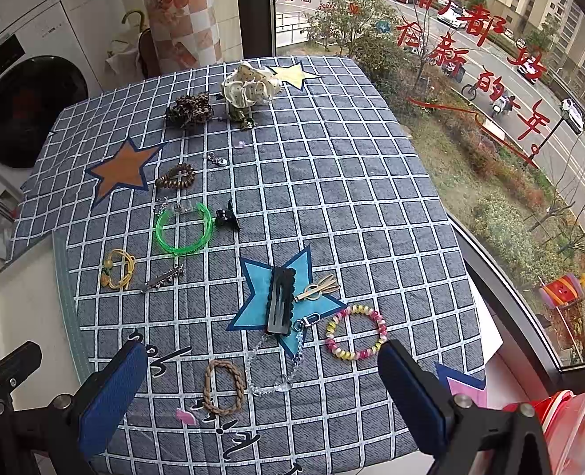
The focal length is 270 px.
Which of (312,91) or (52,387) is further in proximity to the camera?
(312,91)

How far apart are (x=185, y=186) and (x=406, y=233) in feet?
1.047

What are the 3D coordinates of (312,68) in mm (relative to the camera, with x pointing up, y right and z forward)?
(392, 57, 543)

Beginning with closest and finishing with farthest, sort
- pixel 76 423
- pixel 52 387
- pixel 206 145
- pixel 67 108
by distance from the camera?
pixel 76 423 < pixel 52 387 < pixel 206 145 < pixel 67 108

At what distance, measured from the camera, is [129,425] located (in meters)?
0.223

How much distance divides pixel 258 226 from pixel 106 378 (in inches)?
11.31

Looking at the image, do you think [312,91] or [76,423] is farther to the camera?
[312,91]

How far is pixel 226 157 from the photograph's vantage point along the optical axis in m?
0.400

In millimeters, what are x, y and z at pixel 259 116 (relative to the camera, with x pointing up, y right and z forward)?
(214, -54, 448)

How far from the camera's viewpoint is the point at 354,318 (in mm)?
304

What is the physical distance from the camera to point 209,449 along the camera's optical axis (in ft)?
0.731

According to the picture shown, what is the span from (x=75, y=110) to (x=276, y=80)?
20.64 inches

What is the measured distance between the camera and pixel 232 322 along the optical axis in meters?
0.293

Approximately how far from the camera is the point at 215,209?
358mm

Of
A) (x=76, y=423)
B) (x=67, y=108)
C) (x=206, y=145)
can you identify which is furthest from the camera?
(x=67, y=108)

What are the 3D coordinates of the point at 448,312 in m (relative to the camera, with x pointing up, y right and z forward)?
(-0.093, 0.212, 0.312)

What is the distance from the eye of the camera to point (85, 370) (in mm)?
231

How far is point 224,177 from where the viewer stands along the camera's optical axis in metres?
0.382

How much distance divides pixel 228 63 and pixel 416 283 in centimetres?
60.8

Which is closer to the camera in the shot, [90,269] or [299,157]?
[90,269]

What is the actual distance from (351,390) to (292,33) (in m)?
2.476

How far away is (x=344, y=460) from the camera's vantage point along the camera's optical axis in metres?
0.226

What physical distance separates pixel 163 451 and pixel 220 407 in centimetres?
9.6
